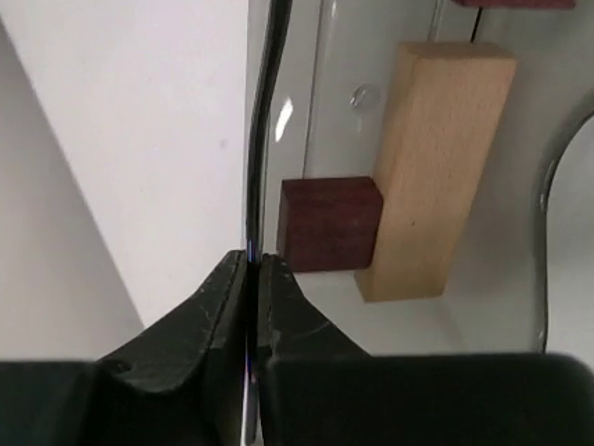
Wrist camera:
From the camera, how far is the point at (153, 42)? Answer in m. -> around 0.317 metres
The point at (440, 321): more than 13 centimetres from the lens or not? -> yep
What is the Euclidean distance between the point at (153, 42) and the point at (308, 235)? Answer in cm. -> around 20.1 centimetres
